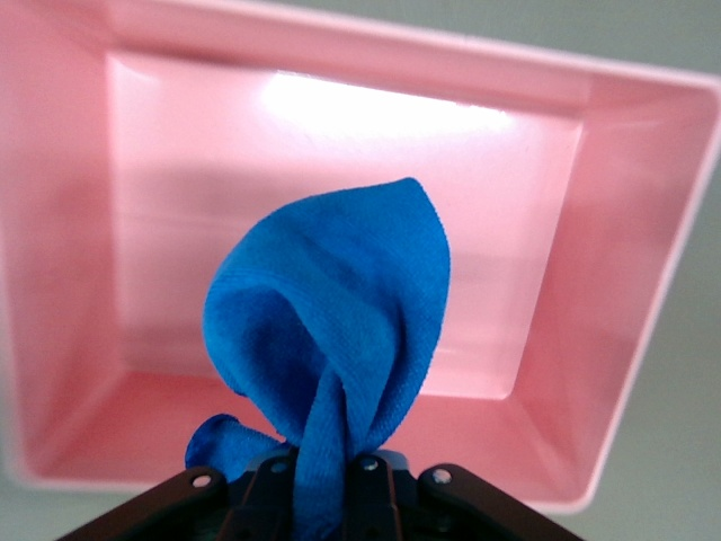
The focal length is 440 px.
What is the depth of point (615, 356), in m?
0.25
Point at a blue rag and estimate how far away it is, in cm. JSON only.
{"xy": [327, 301], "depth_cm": 13.8}
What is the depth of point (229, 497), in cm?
11.0
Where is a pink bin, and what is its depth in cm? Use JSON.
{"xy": [161, 123], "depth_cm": 26.7}
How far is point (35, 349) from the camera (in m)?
0.23
